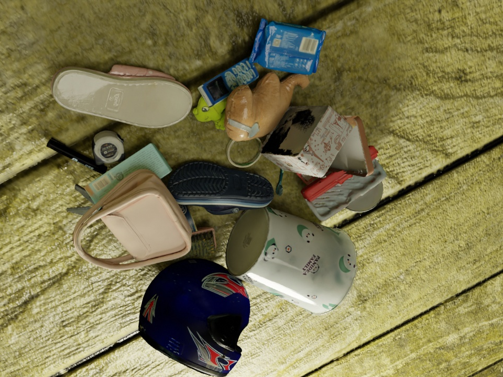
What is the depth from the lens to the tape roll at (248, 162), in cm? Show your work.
Edge pixels: (225, 153), (261, 153)
Physical size across the view ≈ 8.2 cm
Size in the image = 261 − 225 = 36 px
Focal length ≈ 480 px
Depth = focal length × physical size ÷ size in the image = 480 × 8.2 ÷ 36 = 109.3 cm
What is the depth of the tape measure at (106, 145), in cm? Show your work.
Edge pixels: (108, 130), (108, 164)
Physical size across the view ≈ 7.0 cm
Size in the image = 164 − 130 = 34 px
Depth = focal length × physical size ÷ size in the image = 480 × 7.0 ÷ 34 = 98.8 cm
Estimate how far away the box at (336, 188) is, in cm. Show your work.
Edge pixels: (307, 203), (385, 171)
Physical size across the view ≈ 20.3 cm
Size in the image = √((385 − 307)² + (203 − 171)²) = 84 px
Depth = focal length × physical size ÷ size in the image = 480 × 20.3 ÷ 84 = 116.0 cm
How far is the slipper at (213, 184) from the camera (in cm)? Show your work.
Edge pixels: (169, 176), (270, 202)
Physical size across the view ≈ 24.0 cm
Size in the image = √((270 − 169)² + (202 − 176)²) = 104 px
Depth = focal length × physical size ÷ size in the image = 480 × 24.0 ÷ 104 = 110.8 cm
